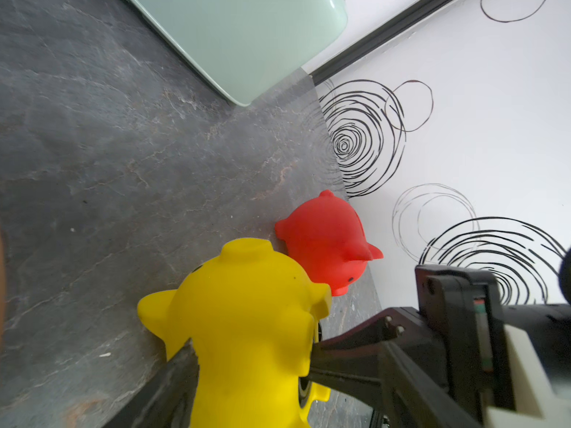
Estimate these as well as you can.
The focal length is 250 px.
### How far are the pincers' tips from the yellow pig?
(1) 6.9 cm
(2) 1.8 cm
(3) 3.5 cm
3

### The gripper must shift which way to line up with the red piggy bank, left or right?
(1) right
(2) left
1

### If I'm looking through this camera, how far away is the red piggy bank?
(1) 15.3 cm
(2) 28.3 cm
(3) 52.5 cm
2

